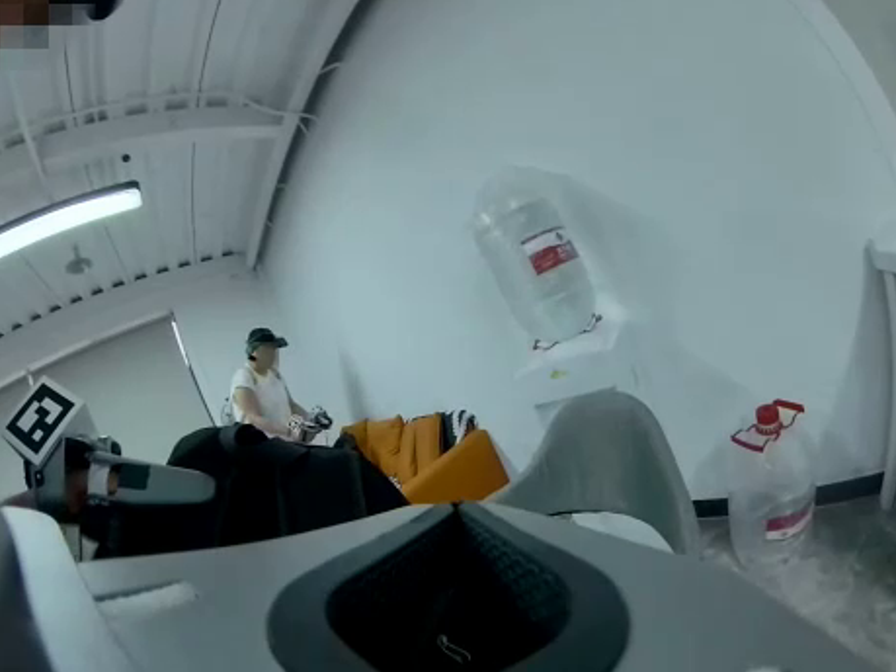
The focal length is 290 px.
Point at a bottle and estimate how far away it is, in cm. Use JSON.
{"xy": [524, 241], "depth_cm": 72.9}
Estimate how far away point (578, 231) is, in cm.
84.4
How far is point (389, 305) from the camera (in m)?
1.551
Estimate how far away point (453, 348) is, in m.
1.355
